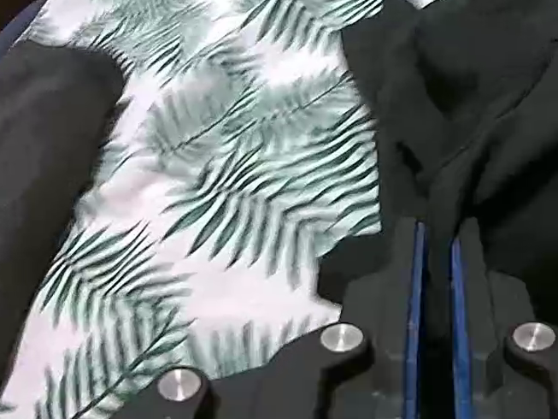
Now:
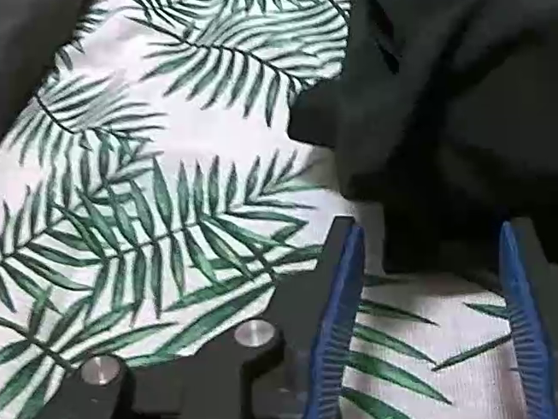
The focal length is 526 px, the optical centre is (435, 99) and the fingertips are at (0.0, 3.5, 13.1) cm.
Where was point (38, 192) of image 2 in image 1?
[77, 363]
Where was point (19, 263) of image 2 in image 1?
out of view
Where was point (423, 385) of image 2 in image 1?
out of view
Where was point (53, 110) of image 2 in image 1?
[80, 267]
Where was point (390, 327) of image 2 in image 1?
out of view
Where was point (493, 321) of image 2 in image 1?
out of view
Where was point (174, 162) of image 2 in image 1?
[207, 331]
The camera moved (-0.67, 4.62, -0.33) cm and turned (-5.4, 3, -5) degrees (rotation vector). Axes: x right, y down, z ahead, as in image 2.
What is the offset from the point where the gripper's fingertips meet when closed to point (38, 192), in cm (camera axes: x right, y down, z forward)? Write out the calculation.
In image 1: (77, 363)
Lens distortion: too large to triangulate
Depth by eye ~ 18.1 cm
Right of the camera ~ -17.6 cm
Down from the camera ~ 4.1 cm
From the fingertips = (right, down, depth) - fingertips = (-17.6, 4.1, 18.1) - (0.0, 3.5, 13.1) = (-17.6, 0.6, 5.0) cm
Between the fingers? no
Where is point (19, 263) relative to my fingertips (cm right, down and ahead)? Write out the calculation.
In image 1: out of view, so can't triangulate
Depth by eye ~ 15.3 cm
Right of the camera ~ -16.6 cm
Down from the camera ~ 6.6 cm
From the fingertips = (right, down, depth) - fingertips = (-16.6, 6.6, 15.3) - (0.0, 3.5, 13.1) = (-16.6, 3.1, 2.2) cm
Between the fingers? no
